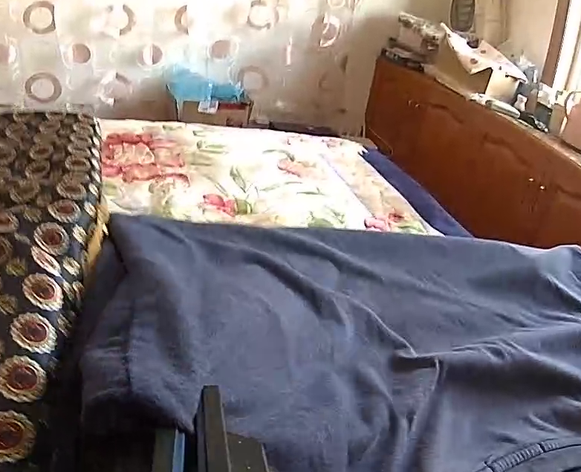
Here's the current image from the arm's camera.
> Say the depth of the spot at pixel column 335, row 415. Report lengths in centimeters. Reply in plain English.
From the viewpoint of this photo, the spot at pixel column 335, row 415 is 18.7 centimetres away.
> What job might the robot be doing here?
It seems to be handling a piece of dark blue fabric, perhaps to fold it or spread it out.
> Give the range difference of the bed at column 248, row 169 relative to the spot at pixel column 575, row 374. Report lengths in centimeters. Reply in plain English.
Taking the spot at pixel column 575, row 374 as the reference, the bed at column 248, row 169 is farther away by 87.4 centimetres.
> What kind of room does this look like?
It looks like a bedroom with wooden cabinets along one side.
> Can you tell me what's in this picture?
A dark blue cloth lies in front of a gripper, with floral bedding behind it, a black patterned surface on the left, and wooden cabinets with clutter on top along the right.
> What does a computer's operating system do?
It manages the computer's hardware and lets other programs run on it.
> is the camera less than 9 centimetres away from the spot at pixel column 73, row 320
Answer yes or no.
no
